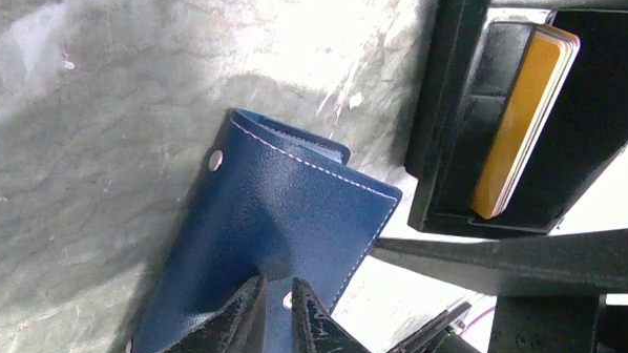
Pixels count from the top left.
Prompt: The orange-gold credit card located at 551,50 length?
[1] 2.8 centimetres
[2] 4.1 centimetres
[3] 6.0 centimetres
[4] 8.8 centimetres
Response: [4]

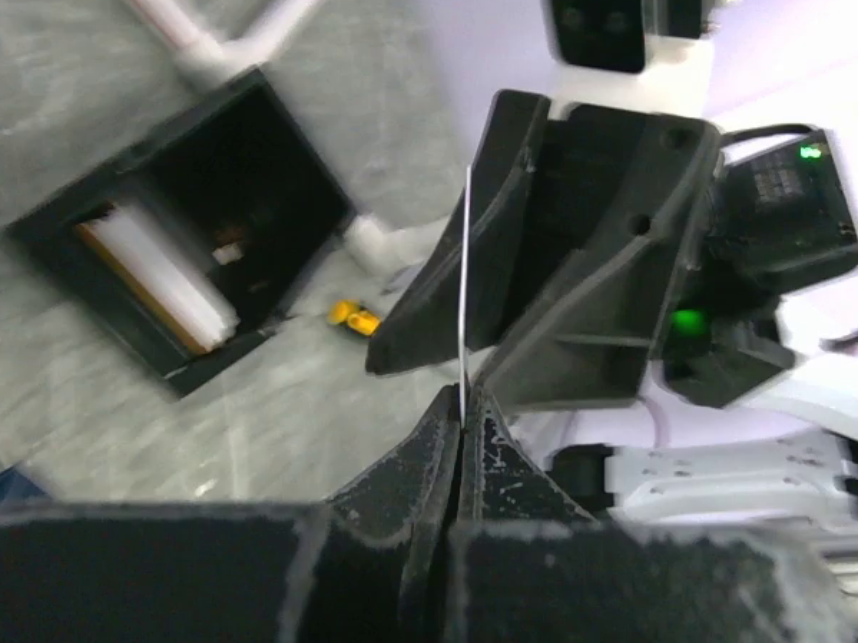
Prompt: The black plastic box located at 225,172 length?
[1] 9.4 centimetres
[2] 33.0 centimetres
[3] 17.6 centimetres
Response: [3]

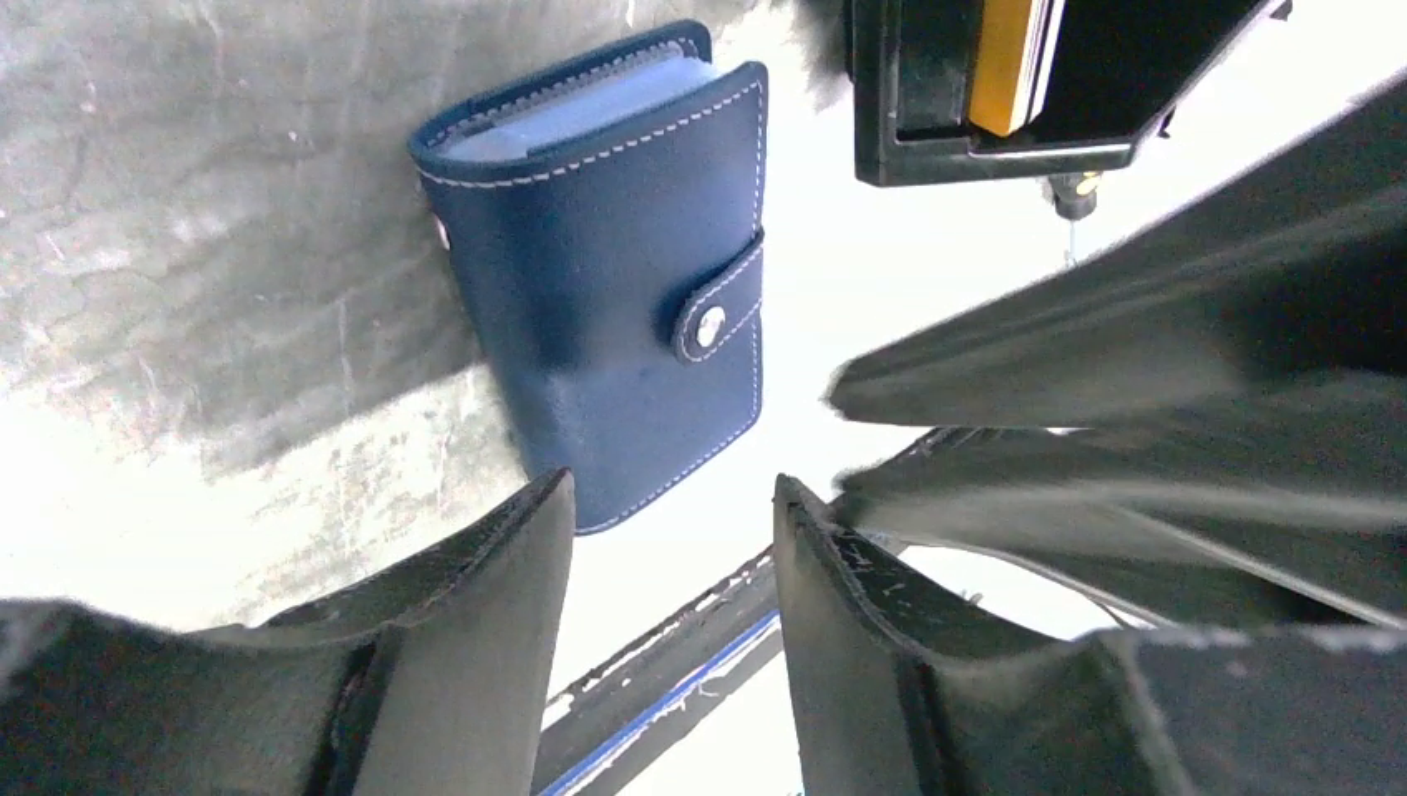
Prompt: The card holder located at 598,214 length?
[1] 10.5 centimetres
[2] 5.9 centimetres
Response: [1]

